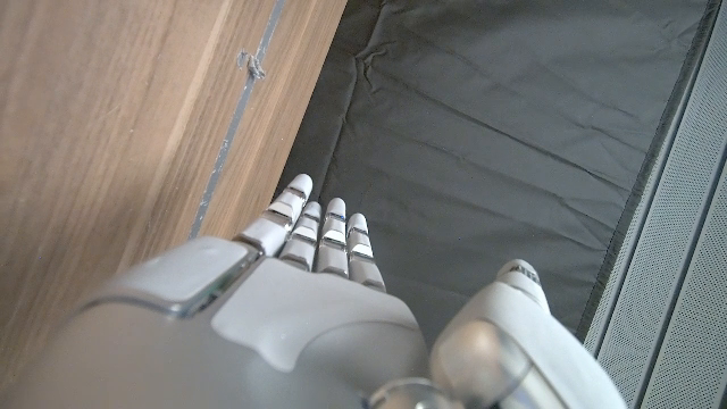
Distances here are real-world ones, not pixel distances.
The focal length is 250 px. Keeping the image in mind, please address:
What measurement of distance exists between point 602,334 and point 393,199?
4.311ft

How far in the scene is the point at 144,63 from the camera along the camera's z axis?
5.94 inches

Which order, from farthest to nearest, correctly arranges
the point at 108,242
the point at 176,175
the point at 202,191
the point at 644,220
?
the point at 644,220 > the point at 202,191 > the point at 176,175 > the point at 108,242

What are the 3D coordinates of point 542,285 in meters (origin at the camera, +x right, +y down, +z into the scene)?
(0.438, 0.168, 0.634)

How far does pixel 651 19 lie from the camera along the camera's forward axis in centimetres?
61.3

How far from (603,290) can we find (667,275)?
758 mm

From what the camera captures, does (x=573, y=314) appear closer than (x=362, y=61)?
No

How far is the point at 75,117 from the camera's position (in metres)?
0.126

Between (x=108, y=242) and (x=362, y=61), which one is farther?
(x=362, y=61)

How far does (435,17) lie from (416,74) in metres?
0.121

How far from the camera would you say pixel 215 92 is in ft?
0.734

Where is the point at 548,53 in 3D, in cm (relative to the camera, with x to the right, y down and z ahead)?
(42.2, -34.5, 59.1)

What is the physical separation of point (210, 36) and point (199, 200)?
0.468 feet

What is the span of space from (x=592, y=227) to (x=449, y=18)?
0.587 m

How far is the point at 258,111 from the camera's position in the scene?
321 millimetres

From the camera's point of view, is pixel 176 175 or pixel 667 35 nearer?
pixel 176 175

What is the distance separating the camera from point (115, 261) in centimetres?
18.3

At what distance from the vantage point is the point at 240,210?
380 mm

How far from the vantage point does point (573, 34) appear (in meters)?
0.594

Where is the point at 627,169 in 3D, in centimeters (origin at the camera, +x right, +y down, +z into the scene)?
(65.8, -10.2, 64.0)

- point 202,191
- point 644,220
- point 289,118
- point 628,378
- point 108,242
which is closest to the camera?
point 108,242

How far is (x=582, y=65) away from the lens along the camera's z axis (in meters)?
0.603
